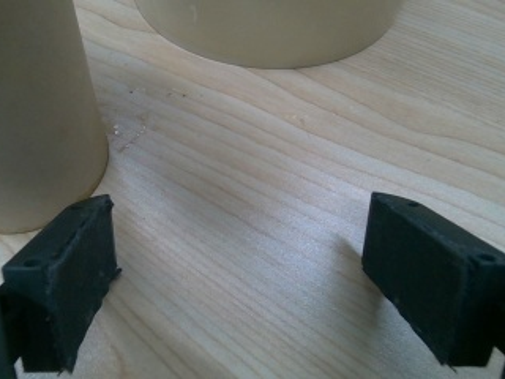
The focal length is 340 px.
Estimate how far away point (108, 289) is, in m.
0.095
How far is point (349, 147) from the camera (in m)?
0.125
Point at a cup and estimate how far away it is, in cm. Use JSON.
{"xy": [254, 33], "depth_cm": 13.4}
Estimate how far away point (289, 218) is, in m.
0.111
